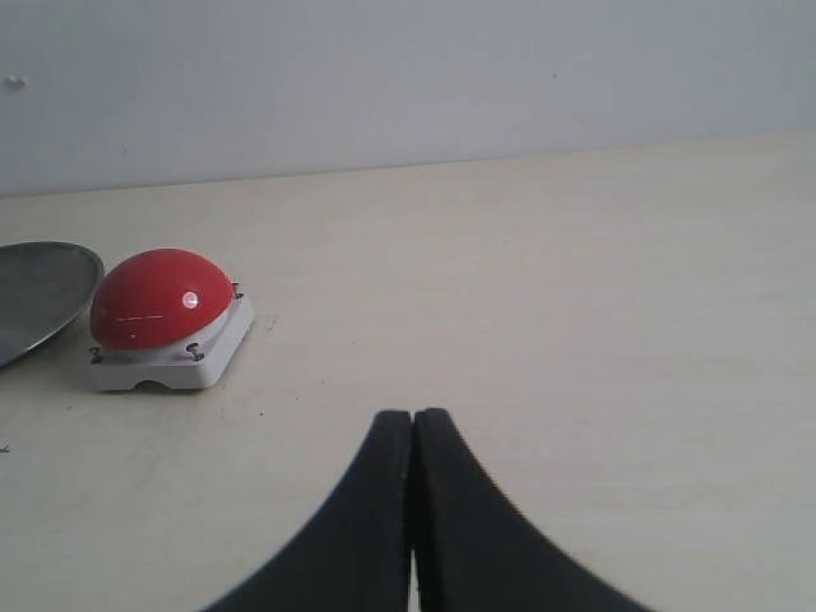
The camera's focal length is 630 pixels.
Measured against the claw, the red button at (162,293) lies left.
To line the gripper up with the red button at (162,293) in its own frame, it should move 14.9 centimeters left and 7.0 centimeters down.
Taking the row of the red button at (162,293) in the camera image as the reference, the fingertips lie below it.
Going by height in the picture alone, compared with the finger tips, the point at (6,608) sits lower.
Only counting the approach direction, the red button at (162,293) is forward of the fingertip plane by 26.5 centimeters.
